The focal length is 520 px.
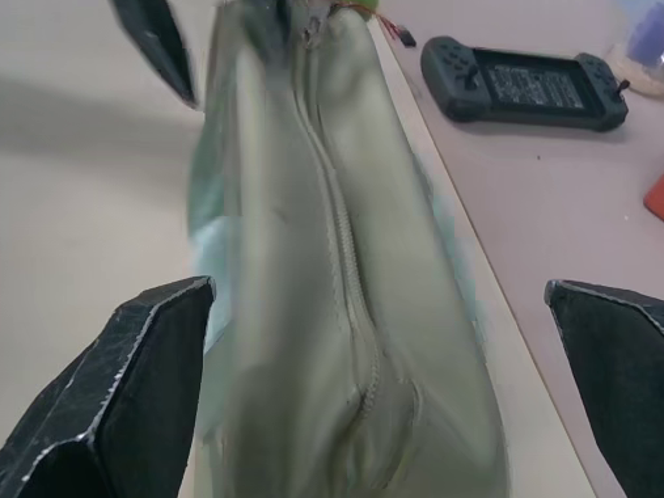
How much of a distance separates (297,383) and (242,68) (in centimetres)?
12.8

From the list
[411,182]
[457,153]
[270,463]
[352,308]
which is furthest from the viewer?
[457,153]

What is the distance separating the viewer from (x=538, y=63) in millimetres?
527

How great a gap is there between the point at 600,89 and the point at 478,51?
0.135 metres

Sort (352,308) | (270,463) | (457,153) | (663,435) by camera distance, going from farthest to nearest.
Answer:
(457,153) > (352,308) > (270,463) > (663,435)

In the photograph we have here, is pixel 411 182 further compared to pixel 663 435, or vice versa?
pixel 411 182

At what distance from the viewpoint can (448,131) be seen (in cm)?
46.8

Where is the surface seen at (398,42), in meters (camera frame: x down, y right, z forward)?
(-0.220, 0.072, 0.544)

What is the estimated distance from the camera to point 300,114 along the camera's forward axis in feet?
0.629

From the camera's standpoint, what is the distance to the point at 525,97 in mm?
488

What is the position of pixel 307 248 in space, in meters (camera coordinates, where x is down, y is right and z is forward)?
(0.000, -0.007, 0.141)

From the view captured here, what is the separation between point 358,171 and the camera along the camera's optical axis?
180 mm

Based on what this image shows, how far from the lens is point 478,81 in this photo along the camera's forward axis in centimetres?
47.1

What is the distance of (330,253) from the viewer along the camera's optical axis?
0.480 ft

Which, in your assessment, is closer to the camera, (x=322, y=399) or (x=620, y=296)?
(x=620, y=296)

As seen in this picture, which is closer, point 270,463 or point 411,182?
point 270,463

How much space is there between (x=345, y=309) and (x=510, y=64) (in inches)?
18.27

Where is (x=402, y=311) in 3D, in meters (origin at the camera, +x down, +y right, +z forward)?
(0.017, 0.019, 0.141)

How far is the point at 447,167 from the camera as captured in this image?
43.8 centimetres

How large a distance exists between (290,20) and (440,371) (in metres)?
0.165

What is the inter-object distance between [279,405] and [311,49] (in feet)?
0.528

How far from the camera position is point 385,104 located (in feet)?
0.652
